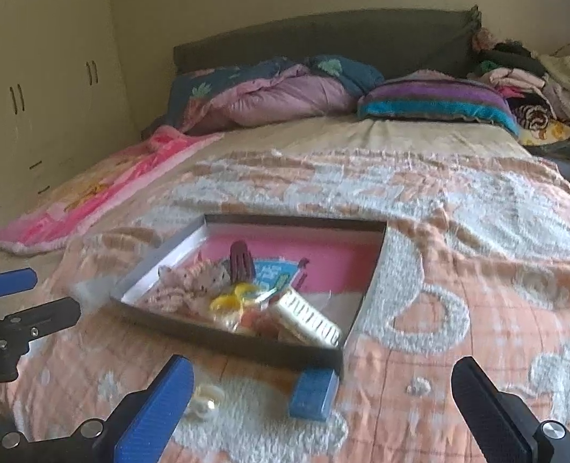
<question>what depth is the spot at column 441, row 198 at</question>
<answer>Approximately 53.0 centimetres</answer>
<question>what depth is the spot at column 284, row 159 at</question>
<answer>Approximately 80.4 centimetres</answer>
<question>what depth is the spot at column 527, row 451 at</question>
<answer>Approximately 4.9 centimetres</answer>
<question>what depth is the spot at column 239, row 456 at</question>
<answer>Approximately 21.5 centimetres</answer>
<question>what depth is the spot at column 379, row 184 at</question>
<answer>Approximately 63.3 centimetres</answer>
